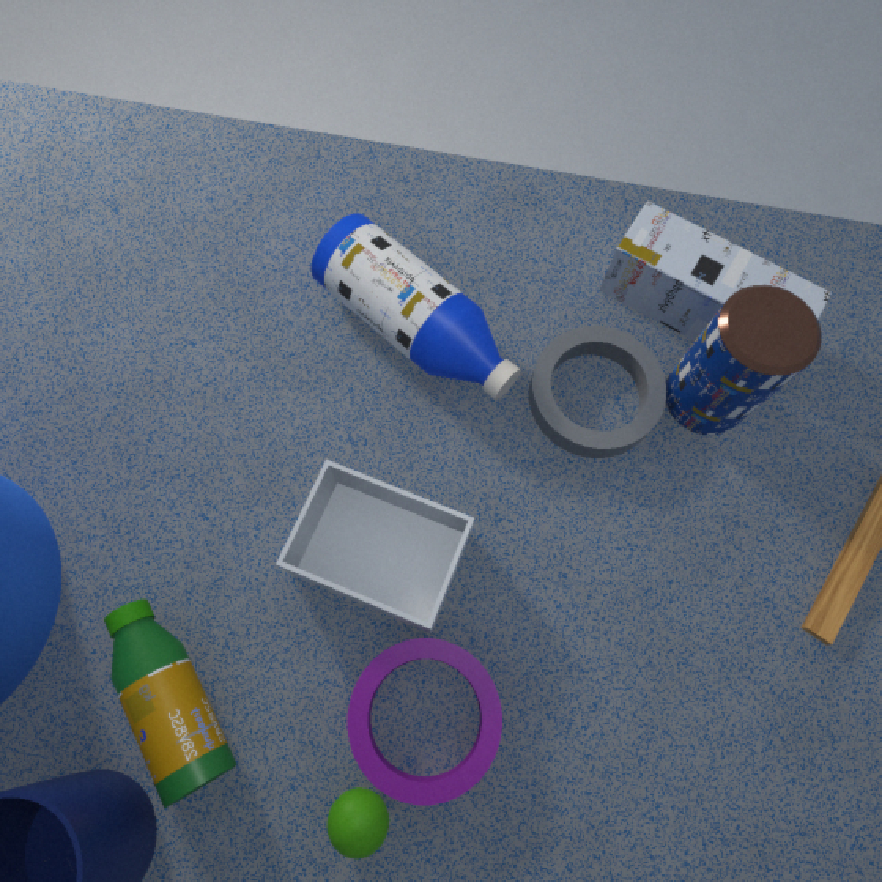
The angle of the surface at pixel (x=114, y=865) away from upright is 1 degree.
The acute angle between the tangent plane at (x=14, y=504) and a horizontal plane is 89 degrees.
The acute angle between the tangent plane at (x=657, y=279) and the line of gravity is 1 degree.
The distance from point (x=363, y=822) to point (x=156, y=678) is 16cm.
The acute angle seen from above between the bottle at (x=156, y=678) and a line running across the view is 59 degrees.
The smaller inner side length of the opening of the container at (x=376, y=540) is 7cm.
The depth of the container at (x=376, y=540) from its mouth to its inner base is 5cm.
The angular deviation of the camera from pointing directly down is 19 degrees.
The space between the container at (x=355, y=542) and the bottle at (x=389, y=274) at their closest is 10cm.
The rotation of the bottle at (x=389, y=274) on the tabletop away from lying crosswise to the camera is 42 degrees.
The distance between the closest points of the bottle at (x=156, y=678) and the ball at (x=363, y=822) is 7cm.
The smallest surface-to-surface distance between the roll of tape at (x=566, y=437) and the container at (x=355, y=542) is 10cm.
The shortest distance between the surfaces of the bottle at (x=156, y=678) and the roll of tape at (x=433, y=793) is 7cm.
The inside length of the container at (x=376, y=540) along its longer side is 11cm.
